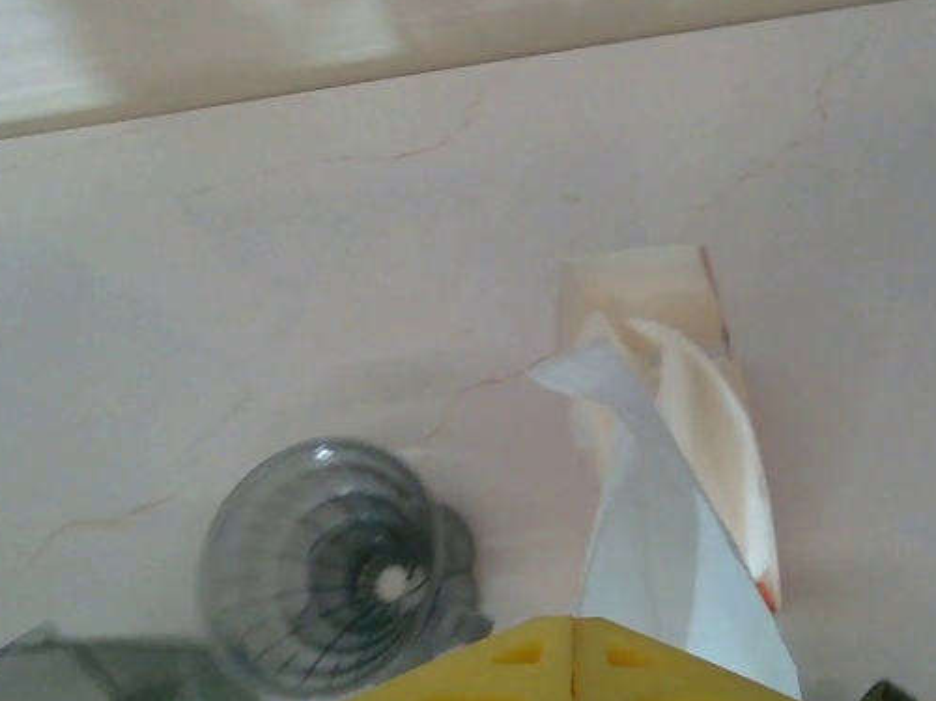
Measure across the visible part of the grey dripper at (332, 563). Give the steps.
Real size ≈ 12.8 cm
Opposite edges: (200, 608), (465, 520)
Size in pixels = sqrt((465 - 200)^2 + (608 - 520)^2) = 279 px
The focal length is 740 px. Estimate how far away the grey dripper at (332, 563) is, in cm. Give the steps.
Depth = focal length * real size / size in pixels = 740 * 12.8 / 279 = 33.9 cm
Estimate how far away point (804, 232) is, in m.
0.408
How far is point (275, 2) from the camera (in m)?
0.458
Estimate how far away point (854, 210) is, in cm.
40.9
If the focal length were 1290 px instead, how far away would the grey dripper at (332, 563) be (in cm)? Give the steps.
Depth = focal length * real size / size in pixels = 1290 * 12.8 / 279 = 59.2 cm
